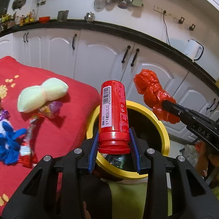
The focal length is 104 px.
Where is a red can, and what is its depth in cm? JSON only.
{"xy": [114, 116], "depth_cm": 10.9}
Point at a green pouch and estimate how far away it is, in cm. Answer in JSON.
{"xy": [42, 96], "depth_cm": 18.7}
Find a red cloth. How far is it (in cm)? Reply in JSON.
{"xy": [59, 134], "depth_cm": 17.3}
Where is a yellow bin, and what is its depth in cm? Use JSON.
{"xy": [165, 134], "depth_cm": 31.9}
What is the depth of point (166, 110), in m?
0.168
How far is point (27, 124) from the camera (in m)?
0.157
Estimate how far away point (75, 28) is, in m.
0.545
